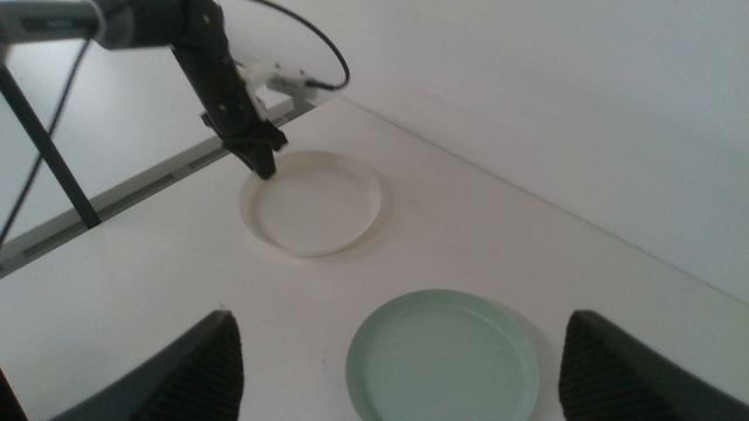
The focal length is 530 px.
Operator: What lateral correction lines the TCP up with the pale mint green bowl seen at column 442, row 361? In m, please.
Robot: right 0.060
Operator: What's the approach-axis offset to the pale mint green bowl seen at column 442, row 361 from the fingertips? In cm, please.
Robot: 34.6
